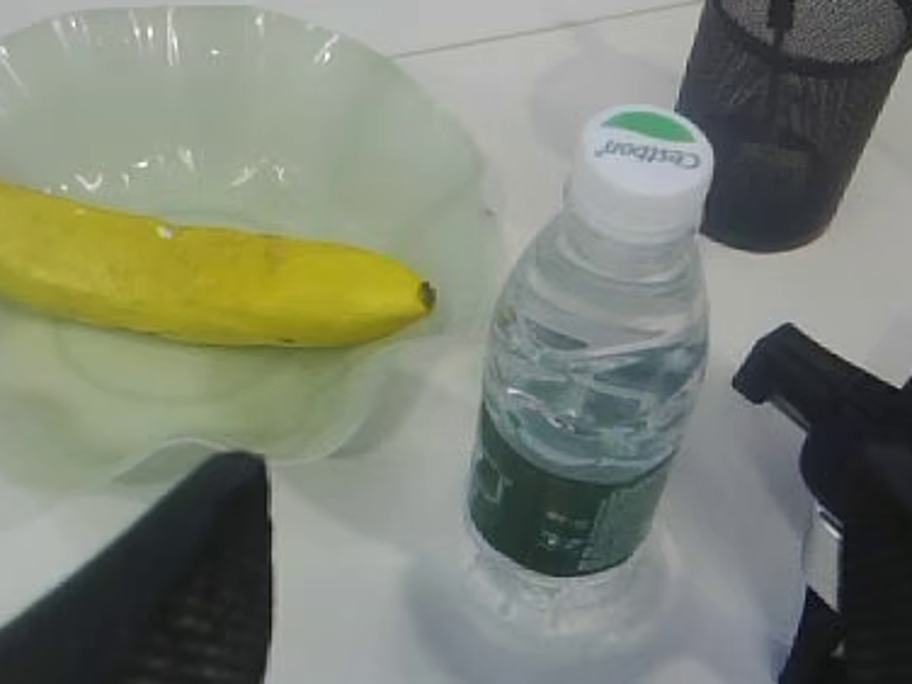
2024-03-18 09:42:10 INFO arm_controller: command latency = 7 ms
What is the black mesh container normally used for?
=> Holding pens and pencils
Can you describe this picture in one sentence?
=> A clear water bottle with a white cap stands on a white table beside a pale green wavy-edged bowl holding a banana, with a black mesh container behind it and dark gripper parts at the edges.
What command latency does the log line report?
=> The log line reports a command latency of 7 ms.
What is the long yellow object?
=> A banana
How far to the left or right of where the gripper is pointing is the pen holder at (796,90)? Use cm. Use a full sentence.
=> Compared with the fingertips, the pen holder at (796,90) sits off to the side by 9.1 centimetres to the right.
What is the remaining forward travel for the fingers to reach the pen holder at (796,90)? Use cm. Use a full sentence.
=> Moving straight along its axis, the tool tip reaches the level of the pen holder at (796,90) after 33.0 centimetres.
